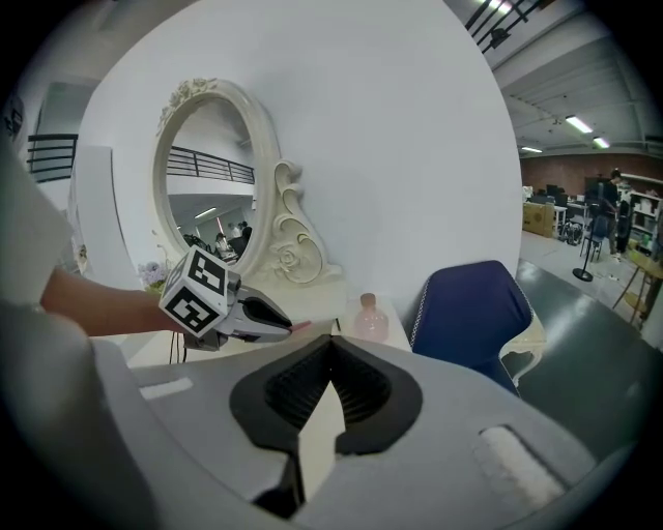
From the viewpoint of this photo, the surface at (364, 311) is 31 centimeters away.
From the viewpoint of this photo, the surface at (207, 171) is 317 centimeters away.
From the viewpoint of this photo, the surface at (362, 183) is 36 centimeters away.
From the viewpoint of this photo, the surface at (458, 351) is 35 centimeters away.
